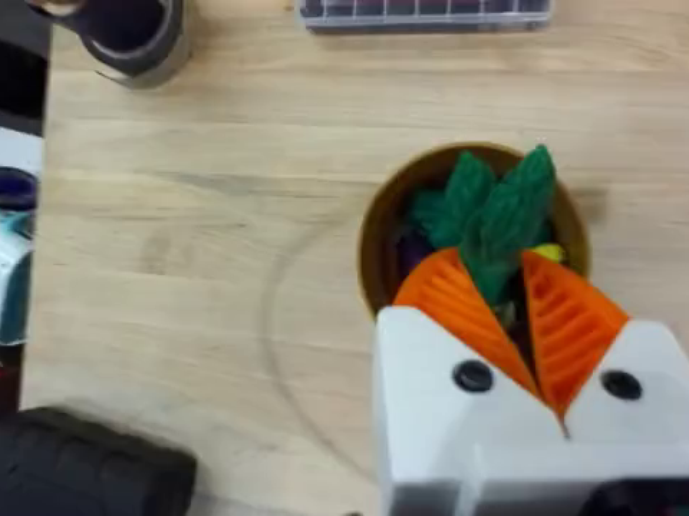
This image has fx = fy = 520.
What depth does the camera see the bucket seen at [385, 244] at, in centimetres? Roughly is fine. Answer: 36
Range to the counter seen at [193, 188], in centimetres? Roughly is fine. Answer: 48
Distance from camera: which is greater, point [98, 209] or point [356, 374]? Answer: point [98, 209]
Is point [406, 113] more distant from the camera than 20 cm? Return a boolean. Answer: true
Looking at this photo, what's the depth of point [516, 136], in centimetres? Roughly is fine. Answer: 42
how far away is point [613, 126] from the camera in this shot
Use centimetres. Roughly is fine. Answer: 40
